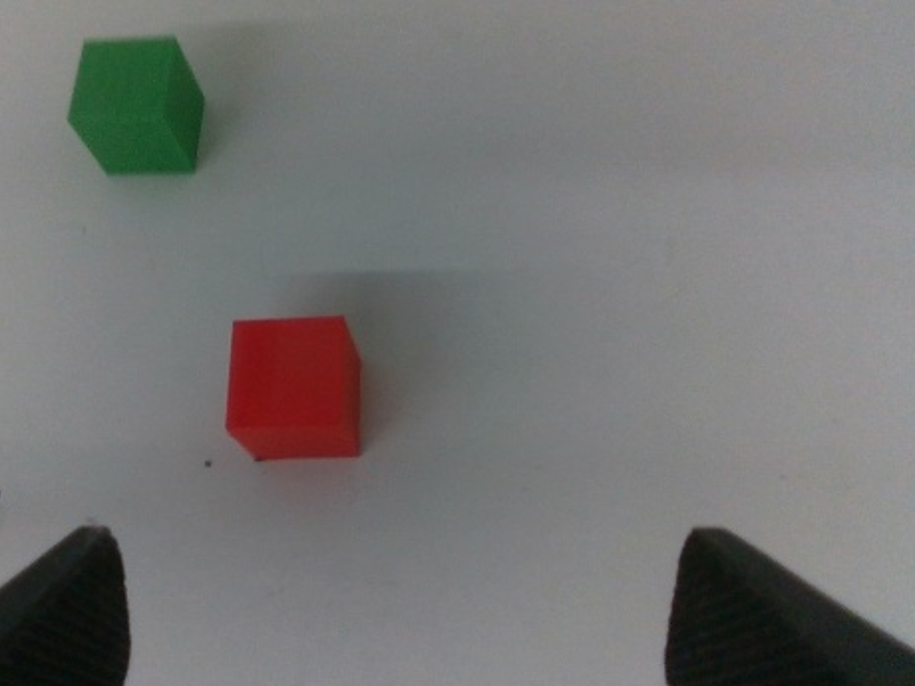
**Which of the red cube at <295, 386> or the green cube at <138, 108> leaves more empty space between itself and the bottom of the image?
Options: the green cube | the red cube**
the green cube

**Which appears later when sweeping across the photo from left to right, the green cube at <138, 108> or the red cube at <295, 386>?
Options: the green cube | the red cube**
the red cube

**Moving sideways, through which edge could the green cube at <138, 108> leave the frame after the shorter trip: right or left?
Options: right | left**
left

